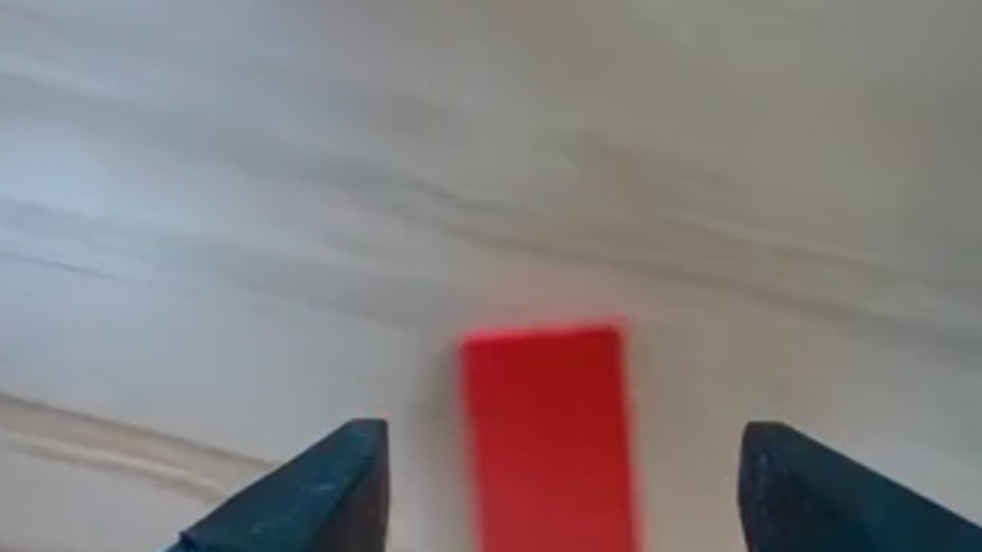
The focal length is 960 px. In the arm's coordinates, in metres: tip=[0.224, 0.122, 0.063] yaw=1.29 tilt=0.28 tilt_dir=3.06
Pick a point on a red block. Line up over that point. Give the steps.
Red block: at (541, 378)
Going straight down, the gripper lands at: (569, 372)
Gap right in the picture ≈ -0.006 m
Gap up in the picture ≈ -0.002 m
Picture right, in the arm's axes = (cos(yaw), sin(yaw)) = (cos(1.29), sin(1.29)) = (0.277, 0.961)
Picture up, in the arm's axes = (-sin(yaw), cos(yaw)) = (-0.961, 0.277)
Move = gap right × picture right + gap up × picture up = -0.006 × (0.277, 0.961) + (-0.002) × (-0.961, 0.277) = (0.000, -0.006) m
New position = tip + move = (0.224, 0.122) + (0.000, -0.006) = (0.224, 0.116) m
Distance to move = √(0.000² + (-0.006)²) = 0.006 m
Lined up before moving (within 0.02 m)? 0.006 < 0.02, so yes
